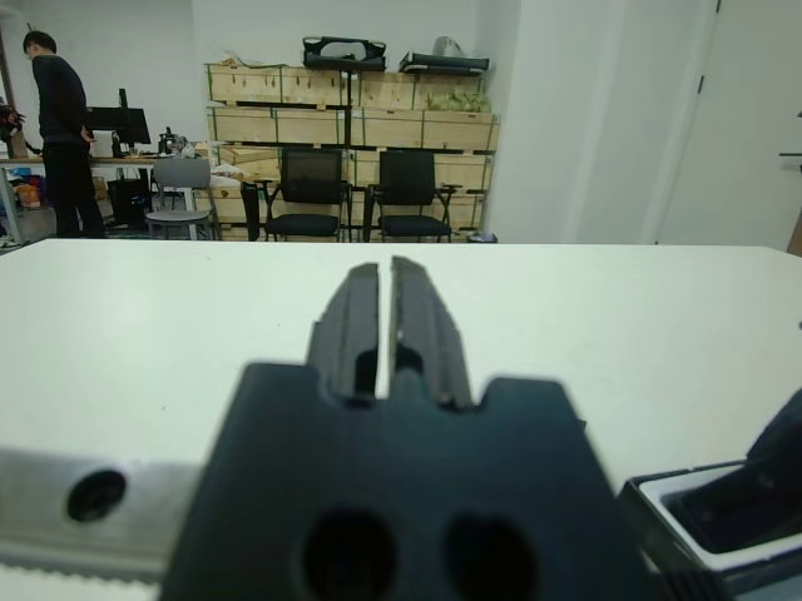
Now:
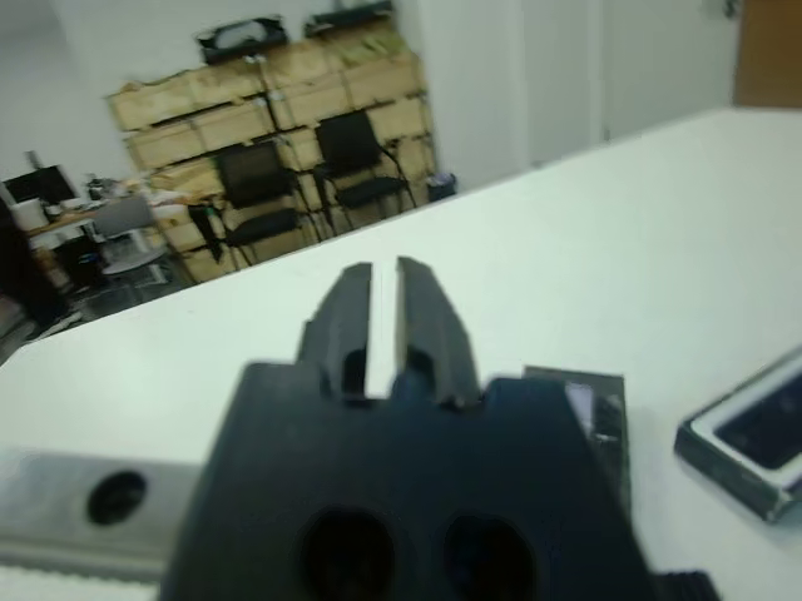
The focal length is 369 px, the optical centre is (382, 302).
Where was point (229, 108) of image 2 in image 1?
[311, 110]
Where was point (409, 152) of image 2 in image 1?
[461, 202]
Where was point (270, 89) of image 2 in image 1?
[353, 105]
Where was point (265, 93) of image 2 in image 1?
[347, 107]
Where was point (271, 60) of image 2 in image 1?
[362, 81]
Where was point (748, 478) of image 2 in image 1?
[682, 551]
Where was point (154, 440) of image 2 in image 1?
[129, 351]
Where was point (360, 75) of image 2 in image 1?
[438, 119]
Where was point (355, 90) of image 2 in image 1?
[429, 131]
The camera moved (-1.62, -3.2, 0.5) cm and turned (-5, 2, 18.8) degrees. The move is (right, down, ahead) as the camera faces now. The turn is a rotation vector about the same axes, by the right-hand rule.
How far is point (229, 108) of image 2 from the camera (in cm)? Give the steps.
Same point in image 1: (311, 110)
Lens distortion: small
Corrected for the turn = (311, 110) rotated by (5, -2, -18.8) degrees = (227, 103)
Parallax in y = 103 - 108 = -5 px, too small to triangulate
Estimated depth ≈ 251.4 cm
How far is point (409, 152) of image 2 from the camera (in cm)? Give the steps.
Same point in image 1: (461, 202)
Lens distortion: small
Corrected for the turn = (461, 202) rotated by (5, -2, -18.8) degrees = (407, 149)
Parallax in y = 149 - 152 = -3 px, too small to triangulate
Estimated depth ≈ 281.6 cm
